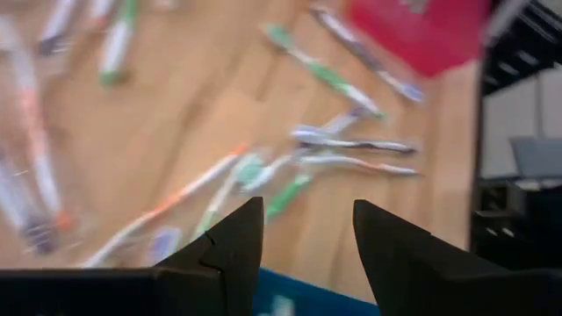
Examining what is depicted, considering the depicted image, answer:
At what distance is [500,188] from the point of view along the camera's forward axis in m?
0.372

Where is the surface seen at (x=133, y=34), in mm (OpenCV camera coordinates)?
(-146, -123, 274)

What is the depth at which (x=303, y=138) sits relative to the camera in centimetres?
29.7

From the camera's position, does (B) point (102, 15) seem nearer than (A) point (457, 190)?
Yes

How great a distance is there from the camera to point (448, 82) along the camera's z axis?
1.457ft

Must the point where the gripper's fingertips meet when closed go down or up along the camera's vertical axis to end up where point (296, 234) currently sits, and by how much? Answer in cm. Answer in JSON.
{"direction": "down", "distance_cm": 5.5}

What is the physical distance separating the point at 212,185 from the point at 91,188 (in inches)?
3.75

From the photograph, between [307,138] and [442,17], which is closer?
[307,138]

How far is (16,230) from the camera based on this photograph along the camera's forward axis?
0.651 feet

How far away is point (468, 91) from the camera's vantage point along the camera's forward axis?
46.0cm

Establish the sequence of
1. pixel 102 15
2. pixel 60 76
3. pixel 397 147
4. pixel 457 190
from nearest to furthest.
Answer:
pixel 60 76 → pixel 102 15 → pixel 397 147 → pixel 457 190

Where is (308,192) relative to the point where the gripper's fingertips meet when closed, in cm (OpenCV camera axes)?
(1.6, 1.5, 19.1)

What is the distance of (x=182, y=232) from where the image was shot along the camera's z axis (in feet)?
0.786

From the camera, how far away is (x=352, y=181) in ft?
1.068

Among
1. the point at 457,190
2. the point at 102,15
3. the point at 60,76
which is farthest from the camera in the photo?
the point at 457,190

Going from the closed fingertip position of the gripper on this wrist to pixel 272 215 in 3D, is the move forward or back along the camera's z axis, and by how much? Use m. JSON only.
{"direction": "forward", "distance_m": 0.166}

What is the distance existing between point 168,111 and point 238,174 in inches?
3.53

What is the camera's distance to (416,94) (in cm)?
40.8

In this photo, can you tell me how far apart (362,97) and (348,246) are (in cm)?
18.1

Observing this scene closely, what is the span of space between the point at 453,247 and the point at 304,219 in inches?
8.98

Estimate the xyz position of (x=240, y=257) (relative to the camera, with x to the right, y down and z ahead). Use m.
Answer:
(-0.011, 0.024, 0.071)

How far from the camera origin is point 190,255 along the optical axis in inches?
2.51

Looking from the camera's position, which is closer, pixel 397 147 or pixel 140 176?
pixel 140 176

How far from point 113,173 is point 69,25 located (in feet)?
0.460

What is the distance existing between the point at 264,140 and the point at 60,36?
202mm

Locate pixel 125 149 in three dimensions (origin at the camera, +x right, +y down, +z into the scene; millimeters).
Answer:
(-137, -9, 245)

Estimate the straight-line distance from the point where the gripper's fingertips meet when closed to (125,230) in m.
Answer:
0.182
